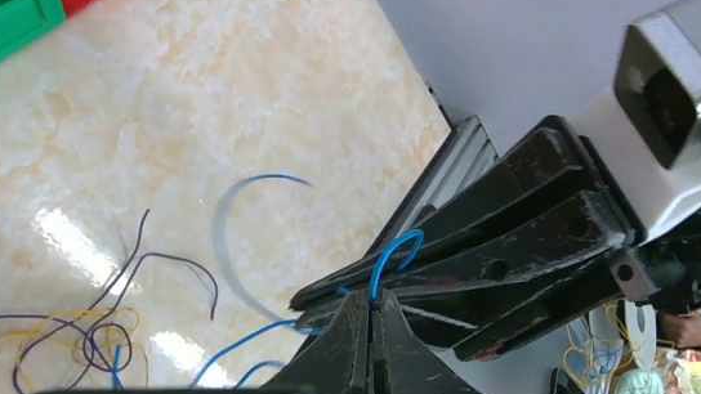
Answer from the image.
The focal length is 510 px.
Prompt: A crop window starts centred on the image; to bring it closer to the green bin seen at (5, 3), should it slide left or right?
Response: Left.

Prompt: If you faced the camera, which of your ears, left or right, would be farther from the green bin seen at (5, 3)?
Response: Left.

